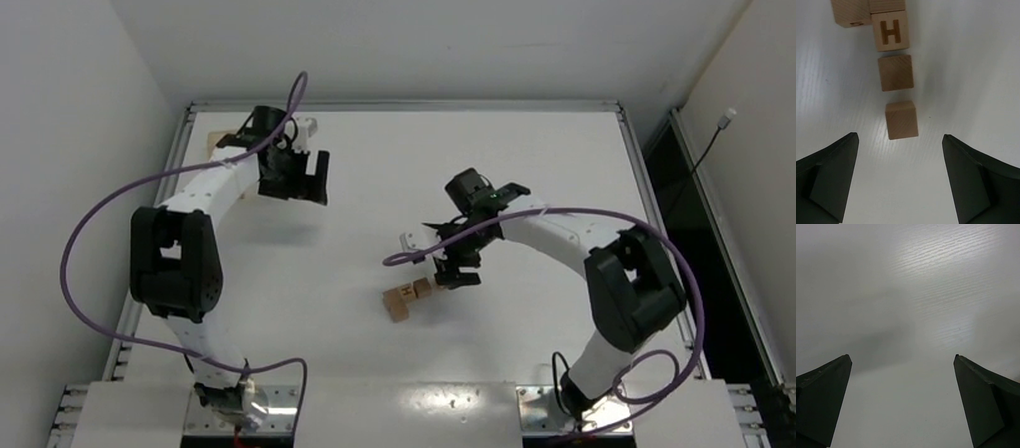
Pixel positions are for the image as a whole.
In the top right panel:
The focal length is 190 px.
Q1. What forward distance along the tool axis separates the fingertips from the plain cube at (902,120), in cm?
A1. Approx. 2.6 cm.

